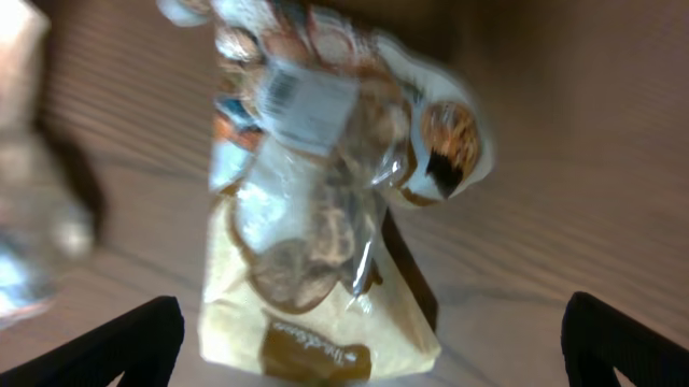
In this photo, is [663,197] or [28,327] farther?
[28,327]

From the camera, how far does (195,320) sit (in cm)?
23.0

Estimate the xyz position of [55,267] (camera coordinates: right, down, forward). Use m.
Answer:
(-0.159, 0.040, 0.188)

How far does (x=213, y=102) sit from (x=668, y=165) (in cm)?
25.7

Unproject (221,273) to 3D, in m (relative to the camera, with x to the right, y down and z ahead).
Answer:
(-0.076, 0.048, 0.210)

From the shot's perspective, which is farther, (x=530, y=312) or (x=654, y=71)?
(x=530, y=312)

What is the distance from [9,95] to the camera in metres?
0.189

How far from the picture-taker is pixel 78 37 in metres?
0.193

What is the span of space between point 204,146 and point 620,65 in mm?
232

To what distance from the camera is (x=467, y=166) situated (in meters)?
0.152

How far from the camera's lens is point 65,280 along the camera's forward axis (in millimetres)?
228

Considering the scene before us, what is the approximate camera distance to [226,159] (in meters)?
0.198

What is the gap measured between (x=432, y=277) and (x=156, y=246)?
17.4 cm

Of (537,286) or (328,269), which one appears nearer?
(328,269)

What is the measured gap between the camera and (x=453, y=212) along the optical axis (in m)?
0.205

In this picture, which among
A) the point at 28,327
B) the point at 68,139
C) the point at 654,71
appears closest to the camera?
the point at 654,71

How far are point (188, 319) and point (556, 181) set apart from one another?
0.243 m

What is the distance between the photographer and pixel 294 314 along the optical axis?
200 mm

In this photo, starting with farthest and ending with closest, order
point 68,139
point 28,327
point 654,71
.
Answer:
1. point 28,327
2. point 68,139
3. point 654,71

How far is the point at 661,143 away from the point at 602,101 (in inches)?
1.64

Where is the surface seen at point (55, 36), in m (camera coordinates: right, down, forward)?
(-0.163, -0.089, 0.193)

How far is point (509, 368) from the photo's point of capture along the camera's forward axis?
0.746ft

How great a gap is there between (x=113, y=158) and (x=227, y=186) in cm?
7.4
